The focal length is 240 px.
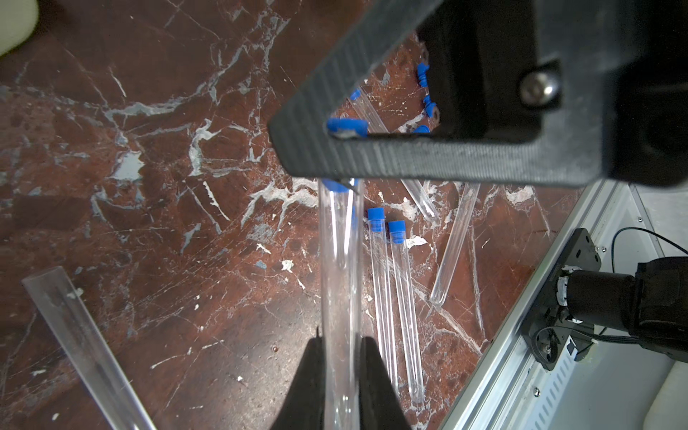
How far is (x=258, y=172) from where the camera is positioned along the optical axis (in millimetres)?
194

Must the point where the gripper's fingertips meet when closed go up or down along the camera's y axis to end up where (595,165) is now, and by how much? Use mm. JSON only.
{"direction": "up", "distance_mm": 61}

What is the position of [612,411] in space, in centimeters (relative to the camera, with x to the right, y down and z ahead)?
(41.2, 28.2, 36.8)

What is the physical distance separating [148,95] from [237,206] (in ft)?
0.30

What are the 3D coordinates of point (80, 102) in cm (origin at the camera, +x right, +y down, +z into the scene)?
(-16.8, -6.7, 15.4)

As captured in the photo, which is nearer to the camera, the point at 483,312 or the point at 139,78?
the point at 139,78

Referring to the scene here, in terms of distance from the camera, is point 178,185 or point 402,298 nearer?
point 178,185

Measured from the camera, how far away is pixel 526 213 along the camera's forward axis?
1.083 feet

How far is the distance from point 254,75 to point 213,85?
0.03m

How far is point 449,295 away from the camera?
263 millimetres

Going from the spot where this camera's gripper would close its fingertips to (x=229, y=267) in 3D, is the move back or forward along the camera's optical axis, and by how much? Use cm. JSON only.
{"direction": "forward", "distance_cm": 8.5}

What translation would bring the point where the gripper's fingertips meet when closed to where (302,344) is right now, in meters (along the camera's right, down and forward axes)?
(-0.033, 0.049, 0.101)

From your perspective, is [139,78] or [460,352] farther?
[460,352]

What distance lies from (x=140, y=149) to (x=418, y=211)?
0.24m

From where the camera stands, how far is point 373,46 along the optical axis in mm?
54

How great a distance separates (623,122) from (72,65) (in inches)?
10.39

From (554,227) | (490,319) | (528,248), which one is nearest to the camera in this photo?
(490,319)

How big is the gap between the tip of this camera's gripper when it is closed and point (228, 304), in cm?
11.8

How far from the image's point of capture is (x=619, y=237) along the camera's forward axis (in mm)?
427

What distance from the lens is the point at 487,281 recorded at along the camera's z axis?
0.29m

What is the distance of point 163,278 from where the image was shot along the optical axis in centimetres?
16.3

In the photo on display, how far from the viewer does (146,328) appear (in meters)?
0.16

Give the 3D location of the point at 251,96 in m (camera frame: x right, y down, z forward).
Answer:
(-0.075, -0.090, 0.197)

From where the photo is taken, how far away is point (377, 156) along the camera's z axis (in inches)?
2.40

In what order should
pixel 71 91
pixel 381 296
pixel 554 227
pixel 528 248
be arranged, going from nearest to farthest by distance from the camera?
1. pixel 71 91
2. pixel 381 296
3. pixel 528 248
4. pixel 554 227

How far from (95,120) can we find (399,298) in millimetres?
264

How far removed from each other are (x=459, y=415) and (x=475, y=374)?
0.139ft
